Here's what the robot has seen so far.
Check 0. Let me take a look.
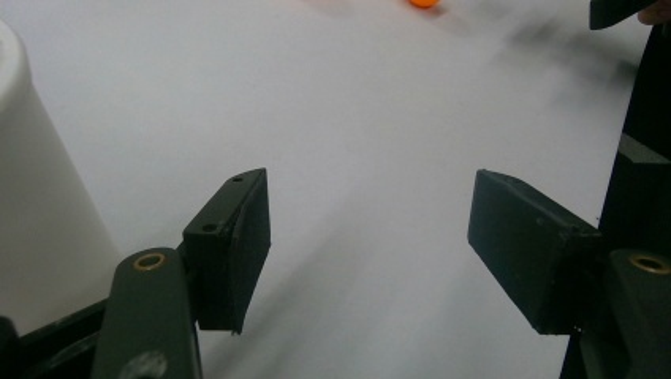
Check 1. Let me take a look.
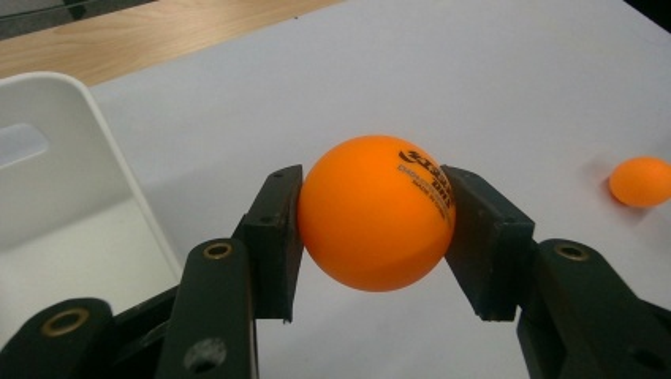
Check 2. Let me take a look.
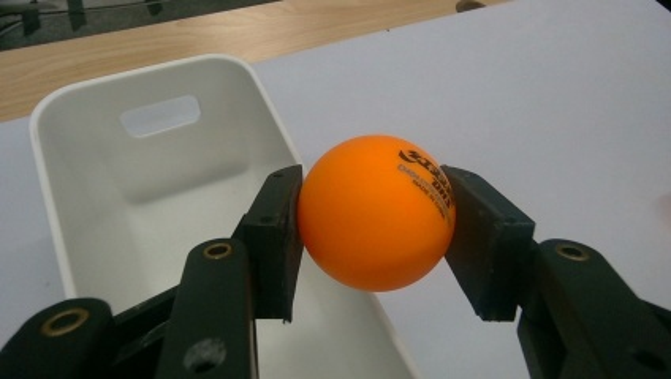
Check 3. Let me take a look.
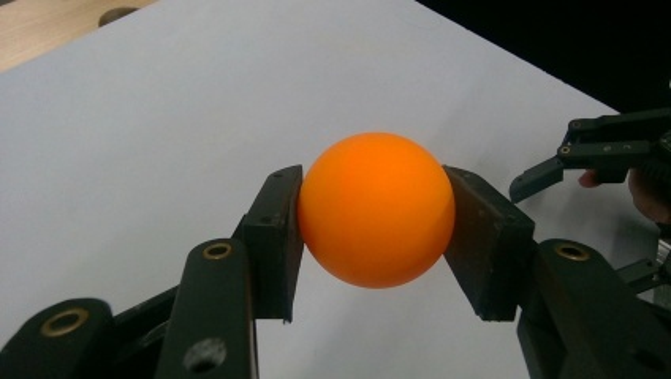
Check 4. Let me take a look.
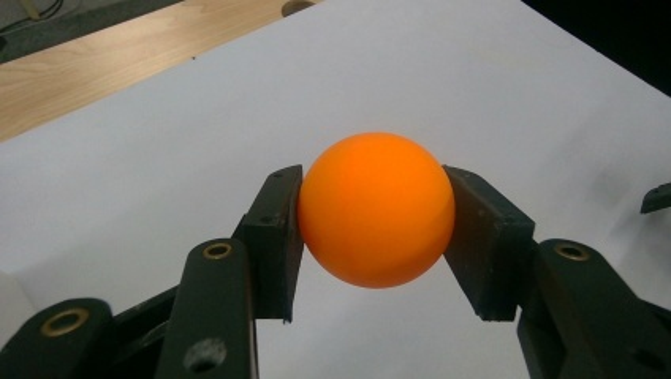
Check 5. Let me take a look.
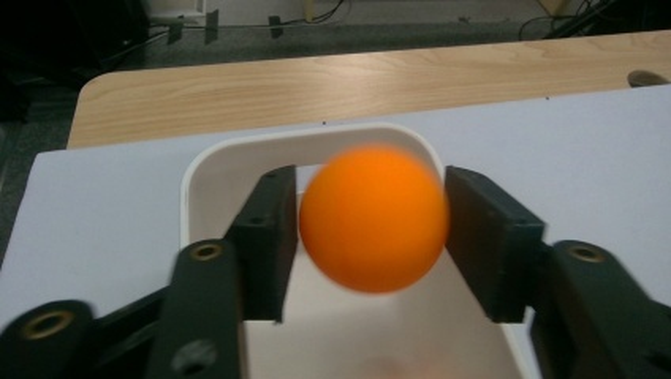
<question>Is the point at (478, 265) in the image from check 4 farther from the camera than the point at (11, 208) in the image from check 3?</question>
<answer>no</answer>
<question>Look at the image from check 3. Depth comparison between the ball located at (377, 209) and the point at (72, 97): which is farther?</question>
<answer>point at (72, 97)</answer>
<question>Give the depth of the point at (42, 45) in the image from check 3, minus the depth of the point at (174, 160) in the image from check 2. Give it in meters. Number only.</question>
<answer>0.088</answer>
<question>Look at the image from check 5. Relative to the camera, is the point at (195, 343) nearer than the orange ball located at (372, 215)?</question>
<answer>yes</answer>
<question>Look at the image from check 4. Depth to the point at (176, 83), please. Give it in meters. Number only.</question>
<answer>0.300</answer>
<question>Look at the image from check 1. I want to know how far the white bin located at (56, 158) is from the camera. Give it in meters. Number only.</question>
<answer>0.177</answer>
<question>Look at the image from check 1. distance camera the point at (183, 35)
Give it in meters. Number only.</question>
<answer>0.329</answer>
